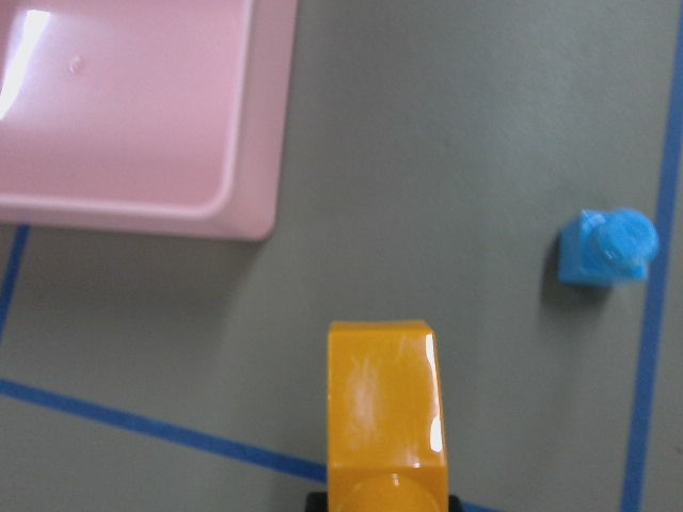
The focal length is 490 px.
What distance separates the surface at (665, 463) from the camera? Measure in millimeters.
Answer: 261
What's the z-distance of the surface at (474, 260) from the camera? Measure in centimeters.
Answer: 29
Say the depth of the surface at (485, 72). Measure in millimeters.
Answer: 308
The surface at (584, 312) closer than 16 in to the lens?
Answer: Yes.
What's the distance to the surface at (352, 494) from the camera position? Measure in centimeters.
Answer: 14
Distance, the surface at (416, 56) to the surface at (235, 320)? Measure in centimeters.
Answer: 20
